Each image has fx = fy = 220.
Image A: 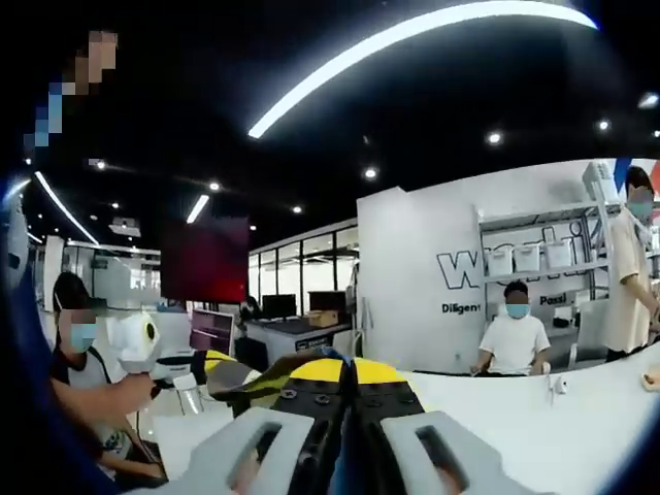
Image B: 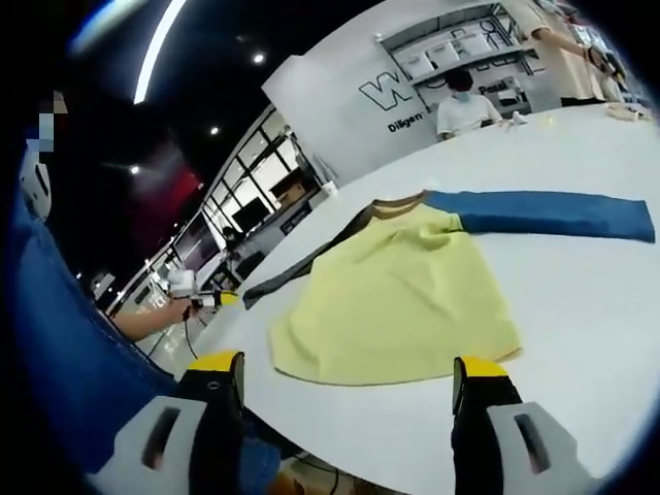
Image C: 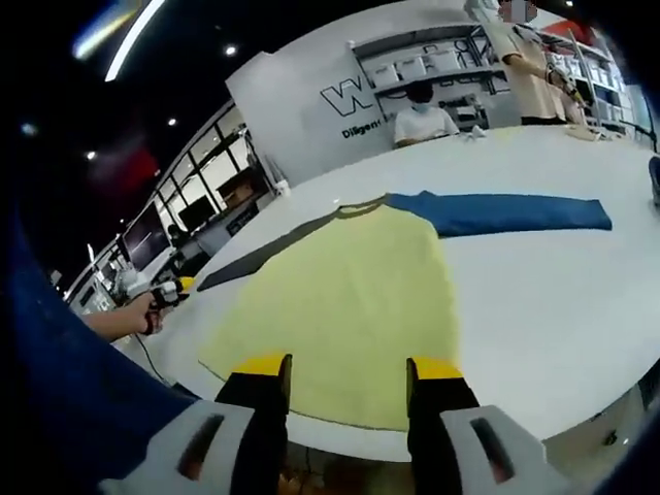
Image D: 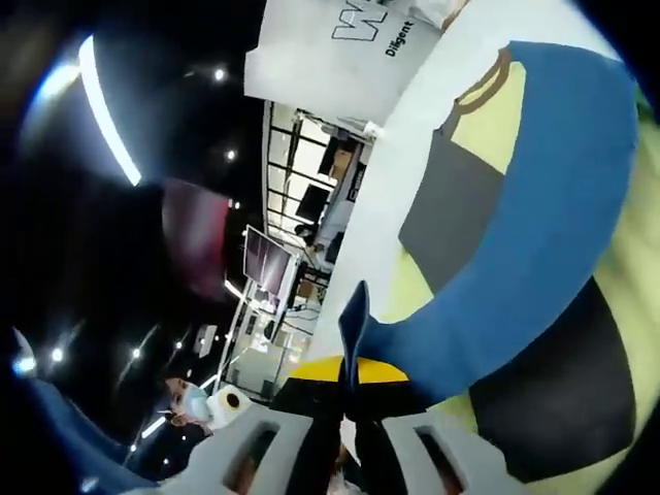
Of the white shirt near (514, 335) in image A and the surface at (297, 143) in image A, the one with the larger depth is the surface at (297, 143) in image A.
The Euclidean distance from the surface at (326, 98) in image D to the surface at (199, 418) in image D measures 10 feet.
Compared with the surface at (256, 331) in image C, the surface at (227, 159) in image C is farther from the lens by 10 feet.
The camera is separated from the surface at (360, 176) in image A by 11 feet.
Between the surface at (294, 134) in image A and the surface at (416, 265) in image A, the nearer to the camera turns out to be the surface at (294, 134) in image A.
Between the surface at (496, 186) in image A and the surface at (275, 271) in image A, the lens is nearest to the surface at (496, 186) in image A.
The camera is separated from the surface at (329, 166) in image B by 9 feet.
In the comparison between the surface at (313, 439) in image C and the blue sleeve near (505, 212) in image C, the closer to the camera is the surface at (313, 439) in image C.
